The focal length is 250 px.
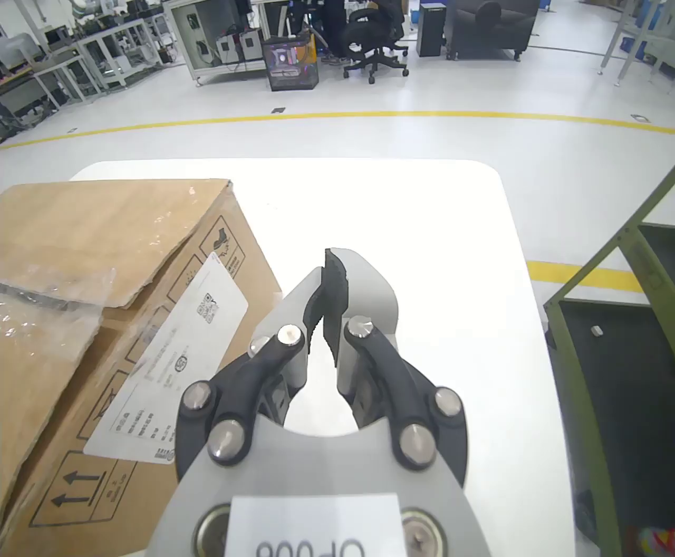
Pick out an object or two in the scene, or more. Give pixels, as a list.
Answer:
- label (174, 363)

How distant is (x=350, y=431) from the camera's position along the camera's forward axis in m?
0.224

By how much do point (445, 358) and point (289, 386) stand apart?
8.51 inches

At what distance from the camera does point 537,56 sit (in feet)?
8.492

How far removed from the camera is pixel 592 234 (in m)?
1.084

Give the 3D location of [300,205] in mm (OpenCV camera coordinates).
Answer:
(-53, -98, 425)

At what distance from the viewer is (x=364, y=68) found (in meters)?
2.650

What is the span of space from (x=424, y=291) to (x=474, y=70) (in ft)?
10.483

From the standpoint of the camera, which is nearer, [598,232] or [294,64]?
[598,232]

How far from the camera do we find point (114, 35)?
313.1 cm

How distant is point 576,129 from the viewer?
5.344 ft

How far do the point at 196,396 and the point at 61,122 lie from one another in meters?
4.972

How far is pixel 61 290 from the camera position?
138mm

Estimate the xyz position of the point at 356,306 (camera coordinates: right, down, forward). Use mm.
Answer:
(9, 16, 96)

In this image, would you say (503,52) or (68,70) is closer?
(503,52)

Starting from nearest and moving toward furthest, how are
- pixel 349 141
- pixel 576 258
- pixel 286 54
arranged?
pixel 576 258 < pixel 349 141 < pixel 286 54

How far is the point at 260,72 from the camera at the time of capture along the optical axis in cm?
299.1

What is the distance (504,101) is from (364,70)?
1.483 m
